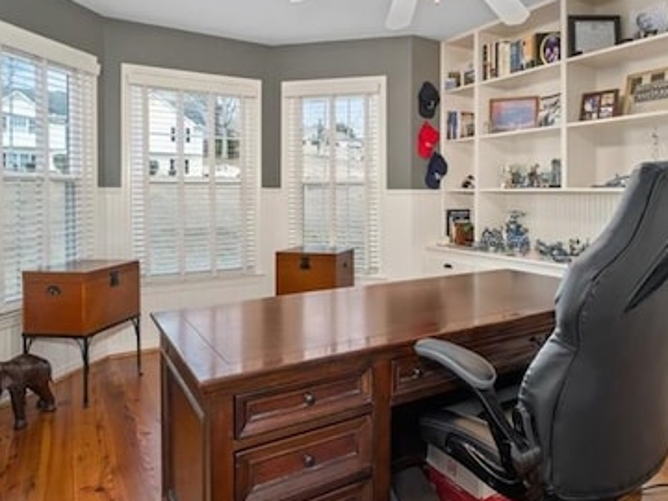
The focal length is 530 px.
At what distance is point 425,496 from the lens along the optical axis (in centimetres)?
200

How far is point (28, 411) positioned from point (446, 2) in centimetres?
345

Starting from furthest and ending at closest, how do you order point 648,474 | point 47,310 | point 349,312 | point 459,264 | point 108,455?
point 459,264 > point 47,310 > point 108,455 > point 349,312 > point 648,474

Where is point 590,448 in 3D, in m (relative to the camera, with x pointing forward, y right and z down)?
(1.19, 0.59, 0.45)

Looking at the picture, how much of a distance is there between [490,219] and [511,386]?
7.81ft

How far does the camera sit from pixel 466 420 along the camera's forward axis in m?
1.49

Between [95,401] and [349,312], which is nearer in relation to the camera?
[349,312]

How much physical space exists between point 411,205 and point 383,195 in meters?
0.25

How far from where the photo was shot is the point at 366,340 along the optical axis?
1.46 meters

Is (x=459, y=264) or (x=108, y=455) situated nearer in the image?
(x=108, y=455)

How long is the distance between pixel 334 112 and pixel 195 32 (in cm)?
123

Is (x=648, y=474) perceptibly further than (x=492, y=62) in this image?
No

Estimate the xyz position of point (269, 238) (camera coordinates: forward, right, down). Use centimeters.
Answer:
(462, -51, -12)

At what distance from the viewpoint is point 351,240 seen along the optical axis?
447 centimetres

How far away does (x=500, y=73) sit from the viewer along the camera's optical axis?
12.0 feet

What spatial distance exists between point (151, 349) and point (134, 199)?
1134 millimetres

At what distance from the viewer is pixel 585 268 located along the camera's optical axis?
1.07 meters

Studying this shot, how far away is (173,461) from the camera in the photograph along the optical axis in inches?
69.0

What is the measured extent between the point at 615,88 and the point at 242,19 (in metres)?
2.63

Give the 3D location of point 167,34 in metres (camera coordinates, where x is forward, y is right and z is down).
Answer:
(4.13, -1.24, -1.67)

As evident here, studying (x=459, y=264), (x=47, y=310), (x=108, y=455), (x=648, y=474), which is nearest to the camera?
(x=648, y=474)

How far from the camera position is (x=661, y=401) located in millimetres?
1275

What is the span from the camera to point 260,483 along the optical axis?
1327mm
